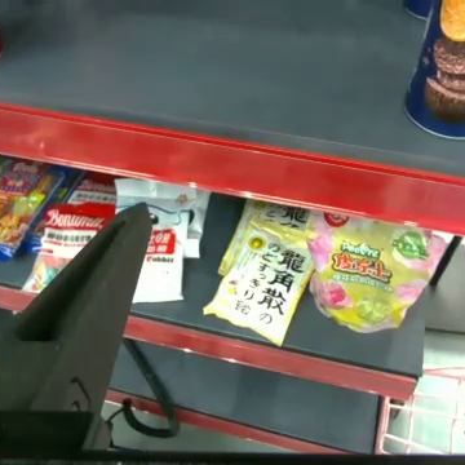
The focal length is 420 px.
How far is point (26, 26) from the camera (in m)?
0.382
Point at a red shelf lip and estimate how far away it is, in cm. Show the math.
Pixel: (388, 193)
Opposite edges: (217, 190), (225, 139)
Size in pixels = √((225 - 217)² + (190 - 139)²) = 52 px
Physical size ≈ 3.8 cm
Distance = focal length · physical size / size in pixels = 420 · 3.8 / 52 = 30.7 cm
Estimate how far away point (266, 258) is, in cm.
68.6
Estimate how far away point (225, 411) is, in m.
0.958
